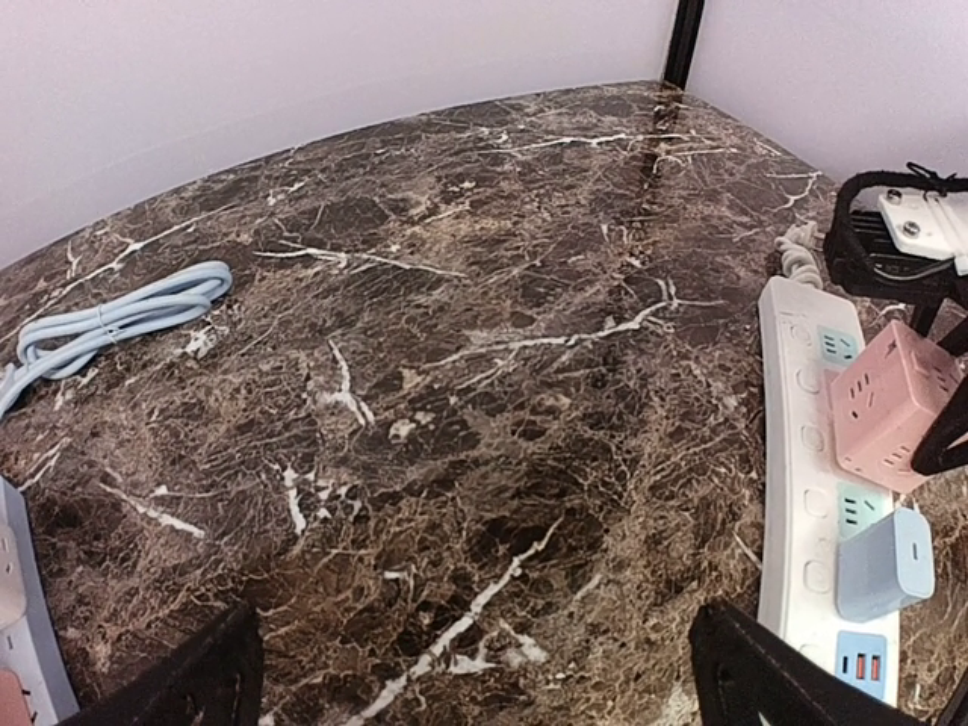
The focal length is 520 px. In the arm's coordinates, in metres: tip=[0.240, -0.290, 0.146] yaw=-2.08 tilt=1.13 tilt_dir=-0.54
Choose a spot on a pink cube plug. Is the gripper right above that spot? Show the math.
Pink cube plug: at (902, 378)
Where the gripper would land: (465, 693)
Gap right in the picture ≈ 0.199 m
Gap up in the picture ≈ 0.094 m
Picture right, in the arm's axes = (cos(yaw), sin(yaw)) = (cos(-2.08), sin(-2.08)) = (-0.487, -0.873)
Picture up, in the arm's axes = (-sin(yaw), cos(yaw)) = (0.873, -0.487)
Move = gap right * picture right + gap up * picture up = 0.199 * (-0.487, -0.873) + 0.094 * (0.873, -0.487) = (-0.015, -0.220) m
Goal = tip + move = (0.240, -0.290) + (-0.015, -0.220) = (0.225, -0.510) m
Length of the move = sqrt((-0.015)^2 + (-0.220)^2) = 0.221 m
Lined up (within 0.02 m)? 0.221 >= 0.02, so no
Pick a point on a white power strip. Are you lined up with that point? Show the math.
White power strip: at (819, 505)
Where the gripper would land: (465, 693)
Gap right in the picture ≈ 0.182 m
Gap up in the picture ≈ 0.068 m
Picture right, in the arm's axes = (cos(yaw), sin(yaw)) = (cos(-2.08), sin(-2.08)) = (-0.487, -0.873)
Picture up, in the arm's axes = (-sin(yaw), cos(yaw)) = (0.873, -0.487)
Move = gap right * picture right + gap up * picture up = 0.182 * (-0.487, -0.873) + 0.068 * (0.873, -0.487) = (-0.029, -0.192) m
Goal = tip + move = (0.240, -0.290) + (-0.029, -0.192) = (0.211, -0.482) m
Length of the move = sqrt((-0.029)^2 + (-0.192)^2) = 0.194 m
Lined up (within 0.02 m)? 0.194 >= 0.02, so no
